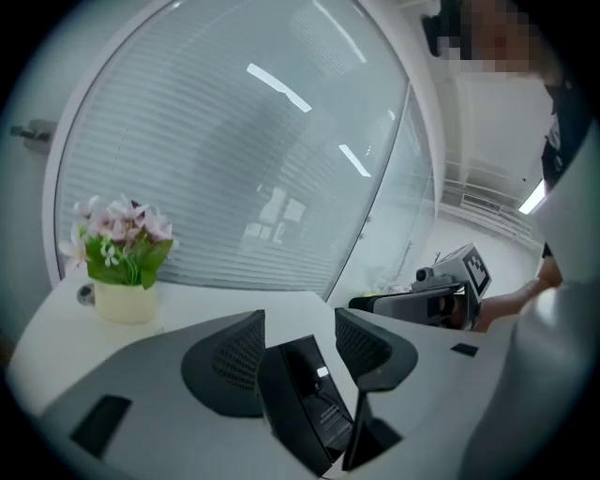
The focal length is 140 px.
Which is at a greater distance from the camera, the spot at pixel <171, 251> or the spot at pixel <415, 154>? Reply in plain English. the spot at pixel <415, 154>
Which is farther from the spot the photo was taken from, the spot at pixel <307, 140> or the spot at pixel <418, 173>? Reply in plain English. I think the spot at pixel <418, 173>.
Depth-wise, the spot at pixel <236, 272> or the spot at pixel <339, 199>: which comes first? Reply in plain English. The spot at pixel <236, 272>, by the look of it.
